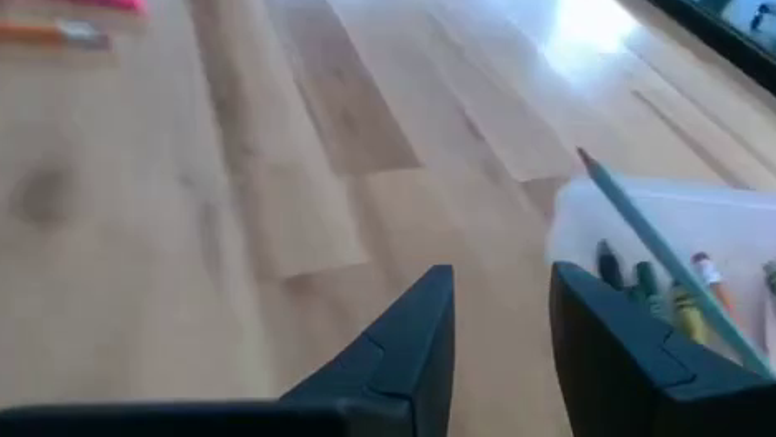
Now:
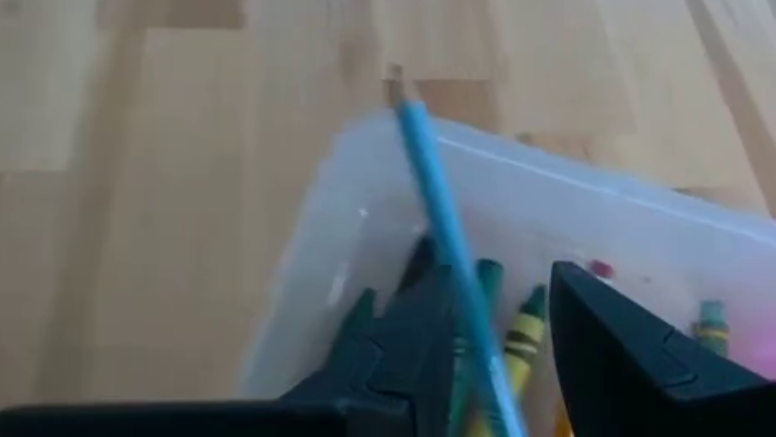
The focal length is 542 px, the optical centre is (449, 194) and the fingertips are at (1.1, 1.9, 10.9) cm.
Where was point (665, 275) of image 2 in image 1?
[738, 251]
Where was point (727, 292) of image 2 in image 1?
out of view
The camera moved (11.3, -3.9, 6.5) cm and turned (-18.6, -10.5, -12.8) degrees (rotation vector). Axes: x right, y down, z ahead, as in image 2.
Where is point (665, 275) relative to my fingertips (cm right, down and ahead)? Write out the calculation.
Same point in image 1: (738, 251)
Lens distortion: small
Corrected for the turn = (738, 251) rotated by (18.6, 10.5, 12.8) degrees = (878, 154)
Shift in x = 878 − 665 = 213 px
Pixels from centre = 878 − 449 = 429 px
Depth = (focal length × move right − pixels from centre × move ahead) ÷ shift = (542 × 11.3 − 429 × 6.5) ÷ 213 = (6124.6 − 2788.5) ÷ 213 = 3336.1 ÷ 213 = 15.7 cm
Right of the camera = (x − centre x) × depth ÷ focal length = (665 − 449) × 15.7 ÷ 542 = 6.3 cm
Down from the camera = (y − centre y) × depth ÷ focal length = (275 − 194) × 15.7 ÷ 542 = 2.3 cm
Offset = (right, down, depth) − fingertips = (6.3, 2.3, 15.7) − (1.1, 1.9, 10.9) = (5.2, 0.4, 4.8) cm
If I closed now, would that point be between the fingertips? no
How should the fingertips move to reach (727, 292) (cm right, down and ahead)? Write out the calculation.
Same point in image 1: out of view, so can't triangulate
Estimated depth ≈ 15.5 cm
Right of the camera = (x − centre x) × depth ÷ focal length = (727 − 449) × 15.5 ÷ 542 = 8.0 cm
Down from the camera = (y − centre y) × depth ÷ focal length = (292 − 194) × 15.5 ÷ 542 = 2.8 cm
Offset = (right, down, depth) − fingertips = (8.0, 2.8, 15.5) − (1.1, 1.9, 10.9) = (6.9, 0.9, 4.6) cm
If I closed now, would that point be between the fingertips? no
